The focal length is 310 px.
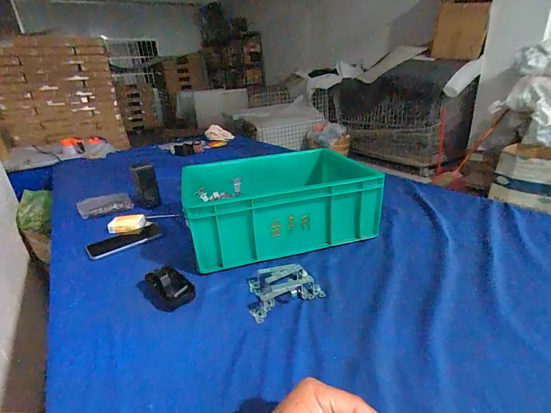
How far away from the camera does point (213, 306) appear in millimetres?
517

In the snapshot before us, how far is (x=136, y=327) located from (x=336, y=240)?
411 millimetres

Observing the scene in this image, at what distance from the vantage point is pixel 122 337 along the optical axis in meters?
0.488

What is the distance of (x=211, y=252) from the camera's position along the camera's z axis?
585mm

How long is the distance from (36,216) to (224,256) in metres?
1.174

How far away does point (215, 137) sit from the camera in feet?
6.325

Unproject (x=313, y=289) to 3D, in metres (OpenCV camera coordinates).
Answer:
(0.065, 0.142, 0.524)

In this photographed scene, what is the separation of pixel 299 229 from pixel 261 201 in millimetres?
109

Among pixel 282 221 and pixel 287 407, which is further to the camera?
pixel 282 221

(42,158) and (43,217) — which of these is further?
(42,158)

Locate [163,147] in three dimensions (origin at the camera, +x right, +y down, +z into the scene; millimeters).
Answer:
(-616, -325, 1686)

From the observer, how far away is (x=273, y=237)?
2.020ft

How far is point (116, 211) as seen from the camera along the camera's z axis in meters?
0.902

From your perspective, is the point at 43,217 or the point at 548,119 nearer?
the point at 43,217

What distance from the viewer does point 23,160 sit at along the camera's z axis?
1.763 metres

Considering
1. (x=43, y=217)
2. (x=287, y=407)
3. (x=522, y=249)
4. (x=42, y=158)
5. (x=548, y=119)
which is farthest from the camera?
(x=548, y=119)

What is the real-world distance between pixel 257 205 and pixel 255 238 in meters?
0.071

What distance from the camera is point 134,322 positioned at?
1.656 feet

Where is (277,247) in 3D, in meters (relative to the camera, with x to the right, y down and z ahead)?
(0.005, 0.083, 0.624)

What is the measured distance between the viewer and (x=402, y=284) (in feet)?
1.742

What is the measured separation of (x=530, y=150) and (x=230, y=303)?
2.461 m

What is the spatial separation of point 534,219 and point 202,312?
761mm

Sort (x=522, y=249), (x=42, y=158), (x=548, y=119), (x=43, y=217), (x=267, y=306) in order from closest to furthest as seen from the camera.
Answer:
1. (x=267, y=306)
2. (x=522, y=249)
3. (x=43, y=217)
4. (x=42, y=158)
5. (x=548, y=119)
